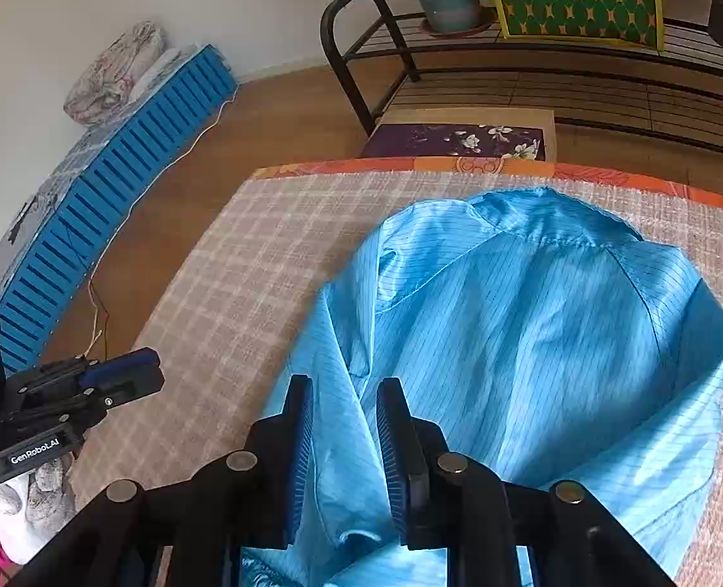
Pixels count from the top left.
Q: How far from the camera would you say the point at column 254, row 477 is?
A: Looks like 73mm.
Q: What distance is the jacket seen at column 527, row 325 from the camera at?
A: It's about 251mm away.
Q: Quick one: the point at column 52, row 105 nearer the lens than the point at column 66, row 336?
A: no
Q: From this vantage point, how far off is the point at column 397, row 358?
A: Depth: 291mm.
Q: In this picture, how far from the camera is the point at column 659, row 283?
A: The point at column 659, row 283 sits about 218mm away.
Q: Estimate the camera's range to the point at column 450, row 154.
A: 616mm.
